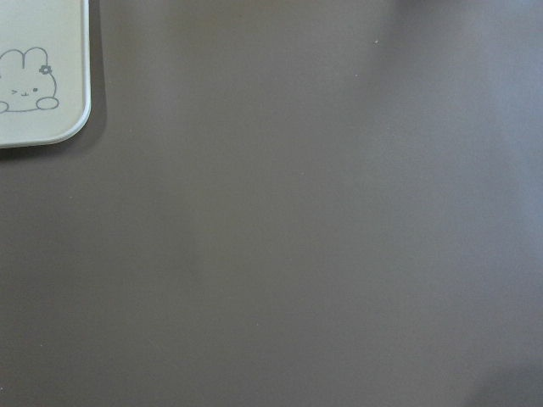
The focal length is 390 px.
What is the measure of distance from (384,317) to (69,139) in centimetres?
29.6

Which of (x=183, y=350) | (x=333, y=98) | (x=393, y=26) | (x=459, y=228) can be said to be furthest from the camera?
(x=393, y=26)

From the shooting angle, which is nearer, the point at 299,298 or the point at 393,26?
the point at 299,298

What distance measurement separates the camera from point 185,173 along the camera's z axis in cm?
33.0

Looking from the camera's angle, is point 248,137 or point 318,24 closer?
point 248,137

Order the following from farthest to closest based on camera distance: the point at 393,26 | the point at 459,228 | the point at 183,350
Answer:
the point at 393,26 → the point at 459,228 → the point at 183,350

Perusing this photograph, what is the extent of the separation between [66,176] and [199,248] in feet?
0.405

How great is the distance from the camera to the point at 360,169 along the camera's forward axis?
34.5 centimetres

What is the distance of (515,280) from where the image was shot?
1.083 feet

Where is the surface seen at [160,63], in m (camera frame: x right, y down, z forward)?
(-0.100, -0.129, 0.356)

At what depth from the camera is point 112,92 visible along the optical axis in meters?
0.344

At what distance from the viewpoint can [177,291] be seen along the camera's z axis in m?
0.304

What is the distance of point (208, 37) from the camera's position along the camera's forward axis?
0.367m

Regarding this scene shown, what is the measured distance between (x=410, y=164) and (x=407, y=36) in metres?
0.135

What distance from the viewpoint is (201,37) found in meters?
0.367

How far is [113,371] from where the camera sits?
28.5 centimetres

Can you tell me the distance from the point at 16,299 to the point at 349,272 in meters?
0.255

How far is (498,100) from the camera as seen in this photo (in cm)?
37.7

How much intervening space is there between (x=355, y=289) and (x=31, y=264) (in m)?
0.252

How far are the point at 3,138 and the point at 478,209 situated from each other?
0.406 meters

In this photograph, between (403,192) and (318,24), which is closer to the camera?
(403,192)

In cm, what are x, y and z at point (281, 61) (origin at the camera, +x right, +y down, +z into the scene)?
(0.9, -13.5, 36.8)

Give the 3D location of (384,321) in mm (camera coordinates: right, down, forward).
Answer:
(89, 92, 312)
